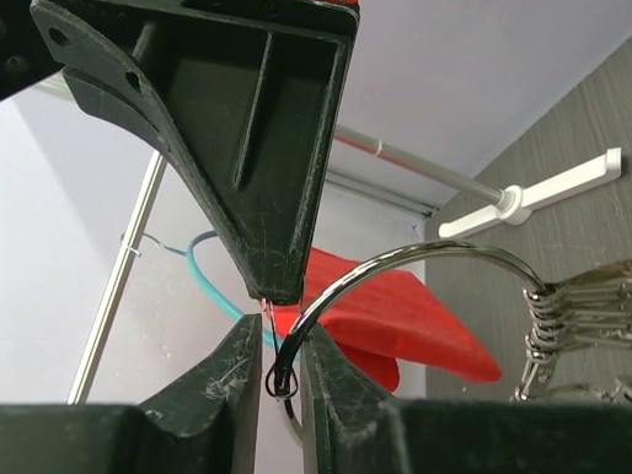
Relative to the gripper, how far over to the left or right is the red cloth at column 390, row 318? Right 11.4 centimeters.
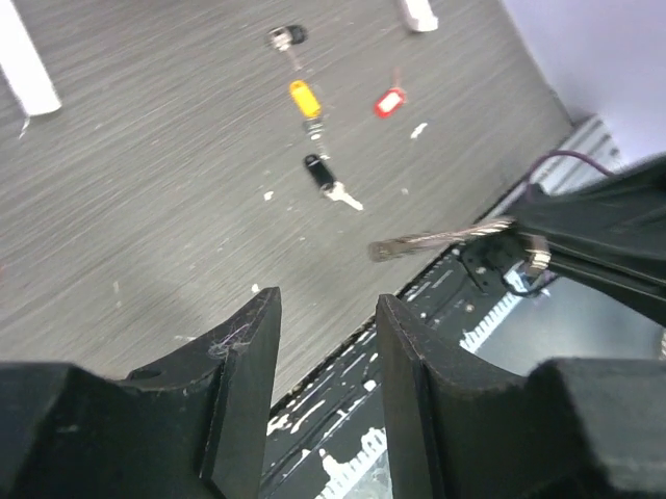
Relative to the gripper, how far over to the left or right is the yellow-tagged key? Left 3.5 centimeters.
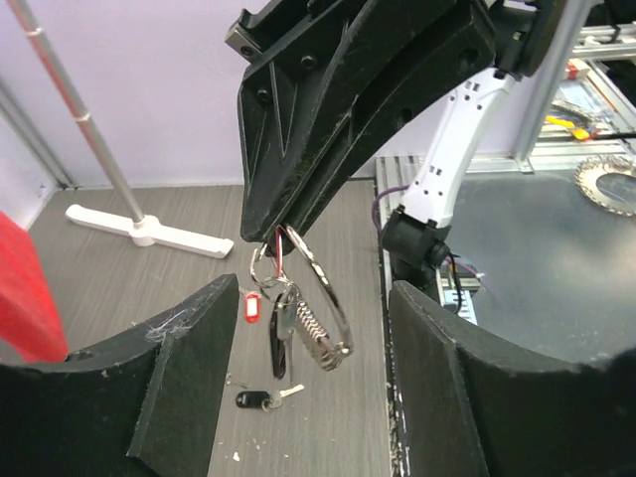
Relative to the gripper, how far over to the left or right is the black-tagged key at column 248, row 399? Left 9.2 centimeters.
